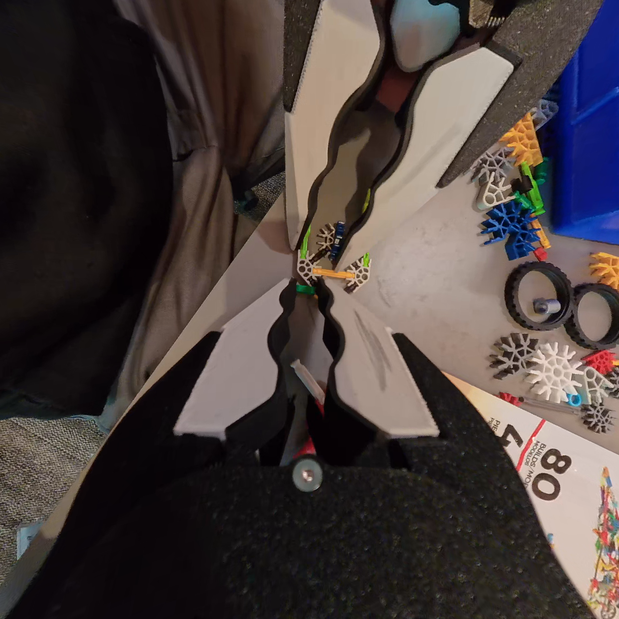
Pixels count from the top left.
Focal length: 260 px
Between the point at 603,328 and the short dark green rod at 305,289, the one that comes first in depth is the short dark green rod at 305,289.
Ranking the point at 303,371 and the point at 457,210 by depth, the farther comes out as the point at 457,210.
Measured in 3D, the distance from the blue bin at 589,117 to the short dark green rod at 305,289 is 18.5 cm.
